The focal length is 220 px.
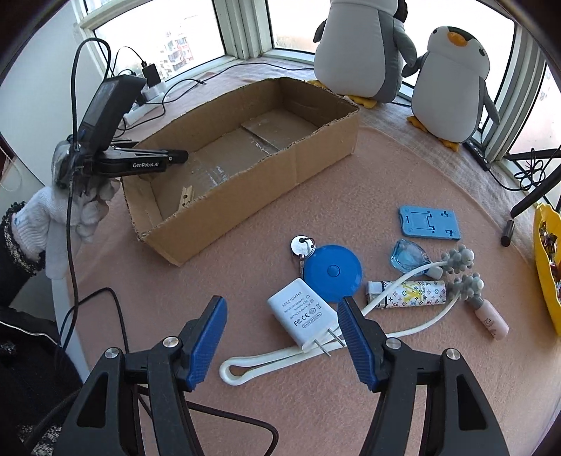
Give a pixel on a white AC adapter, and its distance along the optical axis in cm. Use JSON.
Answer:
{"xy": [302, 316], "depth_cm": 14.7}

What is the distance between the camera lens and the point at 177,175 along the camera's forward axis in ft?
0.859

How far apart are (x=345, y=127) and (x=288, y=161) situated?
77 mm

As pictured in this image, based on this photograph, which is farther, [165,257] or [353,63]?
[353,63]

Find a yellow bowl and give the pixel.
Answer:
(547, 263)

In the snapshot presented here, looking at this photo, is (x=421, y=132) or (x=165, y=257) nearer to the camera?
(x=165, y=257)

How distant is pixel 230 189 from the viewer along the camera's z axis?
168 mm

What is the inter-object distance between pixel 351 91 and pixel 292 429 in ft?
1.573

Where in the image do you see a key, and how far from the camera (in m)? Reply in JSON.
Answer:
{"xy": [302, 246], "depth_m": 0.201}

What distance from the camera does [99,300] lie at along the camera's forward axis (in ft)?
0.647

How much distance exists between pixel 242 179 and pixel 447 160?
1.009ft

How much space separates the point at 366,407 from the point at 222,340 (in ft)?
0.454

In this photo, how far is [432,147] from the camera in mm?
257

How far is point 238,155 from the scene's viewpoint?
0.264 meters

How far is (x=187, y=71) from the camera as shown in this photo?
46.5 cm

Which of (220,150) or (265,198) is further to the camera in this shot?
(220,150)

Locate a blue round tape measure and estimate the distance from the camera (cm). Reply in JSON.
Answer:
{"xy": [331, 272], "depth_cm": 17.6}

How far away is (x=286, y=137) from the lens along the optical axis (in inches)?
10.48

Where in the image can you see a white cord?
[281, 358]

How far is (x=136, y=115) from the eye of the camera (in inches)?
15.42

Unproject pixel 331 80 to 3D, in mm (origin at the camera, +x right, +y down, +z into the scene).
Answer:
(92, -305, 313)

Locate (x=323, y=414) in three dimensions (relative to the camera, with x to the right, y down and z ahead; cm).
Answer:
(3.4, 13.9, 13.5)

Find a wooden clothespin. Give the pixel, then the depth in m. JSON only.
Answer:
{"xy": [186, 196], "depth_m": 0.228}
